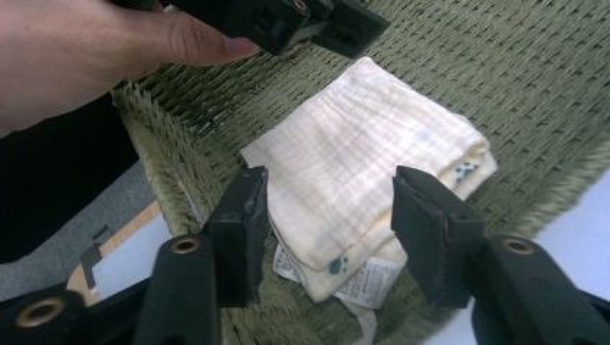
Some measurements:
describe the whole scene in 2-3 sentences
A wrist-style view looks down into a green woven basket holding a folded pale cloth with some blue marks and a printed label sticking out. Black gripper jaws are open in the foreground, and a person's hand is next to another black device at the top left. Grey flooring and dark fabric show beyond the basket on the left.

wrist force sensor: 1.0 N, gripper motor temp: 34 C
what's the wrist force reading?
1.0 N

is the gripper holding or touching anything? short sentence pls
The near gripper's jaws are open and don't appear to be holding anything.

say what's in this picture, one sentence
A folded cream-coloured cloth lies in a green woven basket, with black gripper jaws in front of it and a hand at the upper left.

Which is farther away in this picture, the cloth near (x=360, y=157) or the point at (x=89, y=178)?
the point at (x=89, y=178)

